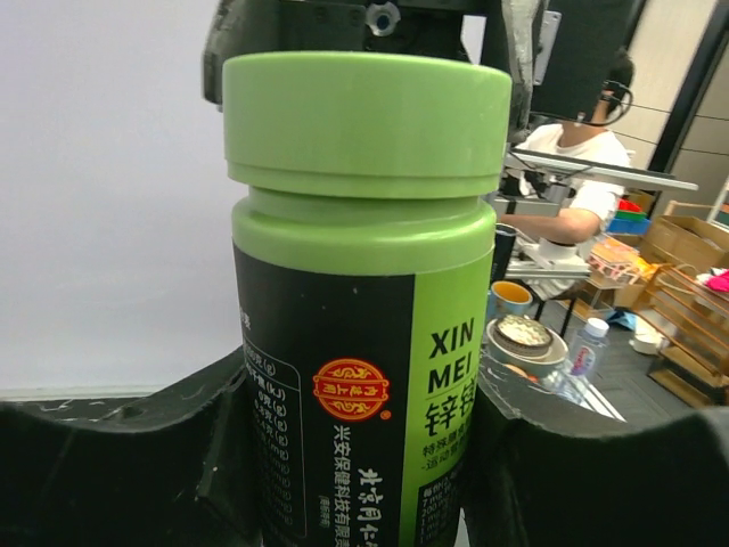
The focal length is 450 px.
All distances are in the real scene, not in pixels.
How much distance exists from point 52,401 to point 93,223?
27.6cm

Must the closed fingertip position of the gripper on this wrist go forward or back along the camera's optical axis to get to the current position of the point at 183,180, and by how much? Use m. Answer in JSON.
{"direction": "forward", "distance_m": 0.491}

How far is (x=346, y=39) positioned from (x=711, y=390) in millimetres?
2653

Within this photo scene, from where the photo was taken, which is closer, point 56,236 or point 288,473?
point 288,473

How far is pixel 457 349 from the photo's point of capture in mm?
78

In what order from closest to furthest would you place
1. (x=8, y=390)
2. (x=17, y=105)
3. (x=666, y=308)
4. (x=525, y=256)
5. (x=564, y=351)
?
(x=17, y=105) < (x=8, y=390) < (x=564, y=351) < (x=525, y=256) < (x=666, y=308)

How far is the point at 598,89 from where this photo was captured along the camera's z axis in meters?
0.782

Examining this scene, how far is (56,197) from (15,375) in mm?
324

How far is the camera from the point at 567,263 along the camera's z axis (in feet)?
4.458

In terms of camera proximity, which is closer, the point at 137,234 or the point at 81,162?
the point at 81,162

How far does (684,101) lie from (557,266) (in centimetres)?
330.4

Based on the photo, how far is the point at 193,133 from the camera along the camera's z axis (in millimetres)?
612

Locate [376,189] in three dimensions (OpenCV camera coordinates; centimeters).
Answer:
(0.1, -1.2, 6.3)

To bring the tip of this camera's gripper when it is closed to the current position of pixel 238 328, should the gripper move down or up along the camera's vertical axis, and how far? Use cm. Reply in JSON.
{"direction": "down", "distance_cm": 7.0}

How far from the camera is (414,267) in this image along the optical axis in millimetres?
67

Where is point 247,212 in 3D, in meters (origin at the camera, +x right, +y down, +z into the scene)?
(-0.020, -0.011, 0.074)

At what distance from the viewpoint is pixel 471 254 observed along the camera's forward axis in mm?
72

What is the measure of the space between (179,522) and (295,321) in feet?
0.116

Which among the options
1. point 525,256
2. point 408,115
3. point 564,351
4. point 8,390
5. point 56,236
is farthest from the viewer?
point 525,256

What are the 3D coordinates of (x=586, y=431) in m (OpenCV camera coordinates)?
(0.031, 0.022, 0.063)

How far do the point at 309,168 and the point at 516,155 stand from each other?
0.850 m

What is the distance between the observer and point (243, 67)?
65mm

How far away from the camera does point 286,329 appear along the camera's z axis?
0.072 m

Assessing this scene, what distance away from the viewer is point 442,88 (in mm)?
60

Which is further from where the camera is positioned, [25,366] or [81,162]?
[25,366]

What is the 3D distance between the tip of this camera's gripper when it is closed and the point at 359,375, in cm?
7.7

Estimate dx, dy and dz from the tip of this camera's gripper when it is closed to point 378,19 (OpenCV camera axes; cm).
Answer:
(0.7, -13.1, 4.2)
